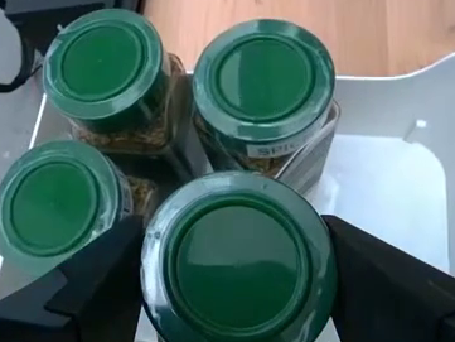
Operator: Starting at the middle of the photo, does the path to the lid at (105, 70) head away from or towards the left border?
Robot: towards
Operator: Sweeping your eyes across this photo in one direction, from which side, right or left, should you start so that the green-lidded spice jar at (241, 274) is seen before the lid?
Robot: right
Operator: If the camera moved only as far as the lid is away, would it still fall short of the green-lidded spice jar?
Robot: no
